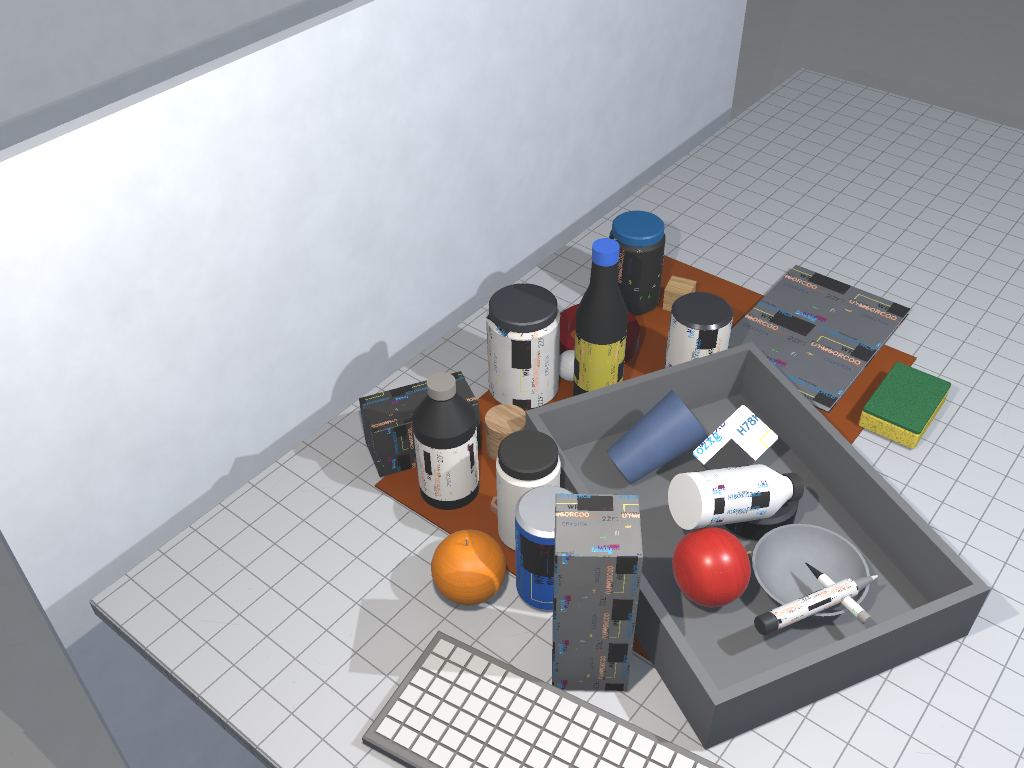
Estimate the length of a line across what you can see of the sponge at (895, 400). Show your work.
Actual size ≈ 7.3 cm
Opposite edges: (875, 391), (934, 417)
Apparent size = sqrt((934 - 875)^2 + (417 - 391)^2) = 64 px
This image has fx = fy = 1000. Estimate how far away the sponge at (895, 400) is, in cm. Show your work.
Depth = focal length * actual size / apparent size = 1000 * 7.3 / 64 = 114.1 cm
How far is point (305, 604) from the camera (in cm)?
102.9
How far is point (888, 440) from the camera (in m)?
1.194
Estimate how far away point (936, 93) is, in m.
3.638
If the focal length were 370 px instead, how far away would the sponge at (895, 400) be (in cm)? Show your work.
Depth = focal length * actual size / apparent size = 370 * 7.3 / 64 = 42.2 cm
